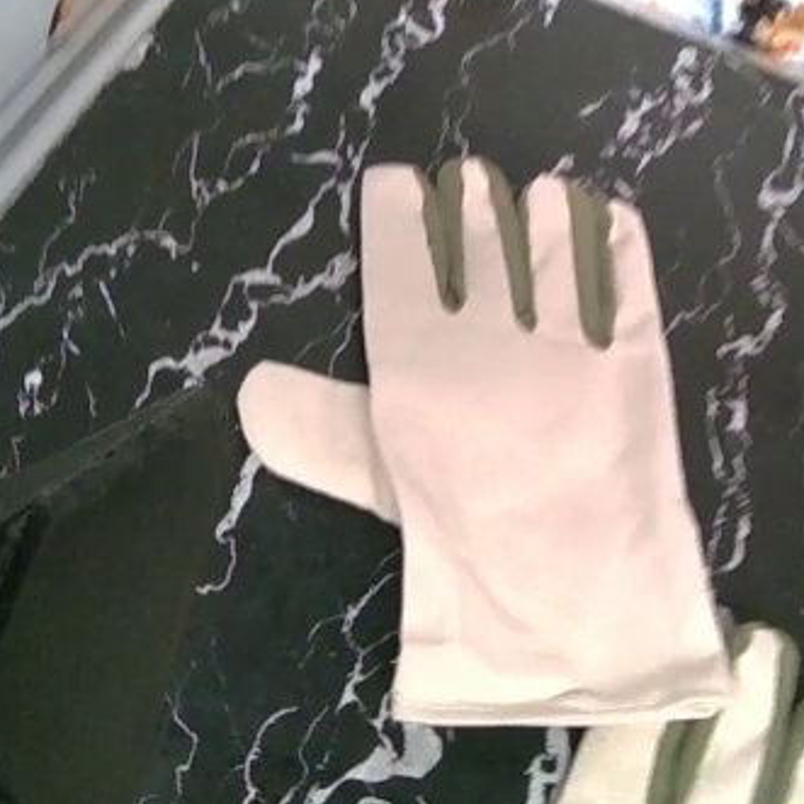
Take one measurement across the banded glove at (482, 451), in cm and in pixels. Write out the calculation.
Real size ≈ 15.6 cm
Edge pixels: (307, 485), (672, 415)
Size in the image = √((672 - 307)² + (485 - 415)²) = 372 px
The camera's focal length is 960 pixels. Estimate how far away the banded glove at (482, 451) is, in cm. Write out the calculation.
Distance from the camera = focal length × real size / size in the image = 960 × 15.6 / 372 = 40.3 cm
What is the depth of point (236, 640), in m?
0.34
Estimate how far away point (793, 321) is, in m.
0.47
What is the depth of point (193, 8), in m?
0.49
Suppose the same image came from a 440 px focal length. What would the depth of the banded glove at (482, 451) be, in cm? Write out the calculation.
Distance from the camera = focal length × real size / size in the image = 440 × 15.6 / 372 = 18.5 cm
